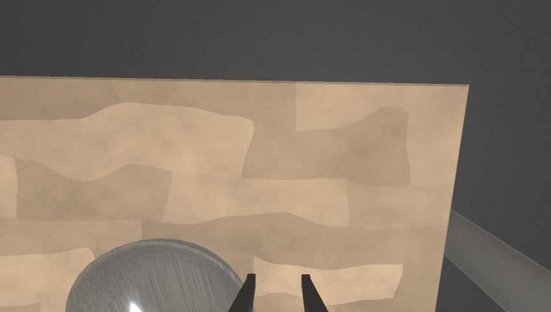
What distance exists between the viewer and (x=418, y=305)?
278 mm

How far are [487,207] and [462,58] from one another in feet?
1.60

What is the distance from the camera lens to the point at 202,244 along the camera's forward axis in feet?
0.87

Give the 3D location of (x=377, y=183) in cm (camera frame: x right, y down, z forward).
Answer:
(9.1, 2.5, 25.3)

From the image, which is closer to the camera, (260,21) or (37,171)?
(37,171)

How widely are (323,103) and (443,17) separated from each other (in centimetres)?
80.9

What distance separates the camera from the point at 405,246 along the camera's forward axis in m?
0.27

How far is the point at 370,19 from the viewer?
0.82 m

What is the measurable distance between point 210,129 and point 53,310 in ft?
0.79

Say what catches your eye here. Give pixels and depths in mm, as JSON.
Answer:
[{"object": "bowl", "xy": [155, 280], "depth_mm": 267}]

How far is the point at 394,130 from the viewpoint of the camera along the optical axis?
243mm

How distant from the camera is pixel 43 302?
0.906 feet

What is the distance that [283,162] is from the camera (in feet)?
0.82

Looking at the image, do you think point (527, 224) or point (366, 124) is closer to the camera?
point (366, 124)

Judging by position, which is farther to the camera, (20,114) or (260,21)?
(260,21)

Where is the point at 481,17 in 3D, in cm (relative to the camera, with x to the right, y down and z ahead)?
(59.2, -40.0, 81.5)

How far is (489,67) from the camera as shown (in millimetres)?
844

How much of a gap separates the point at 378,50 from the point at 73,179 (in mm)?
825
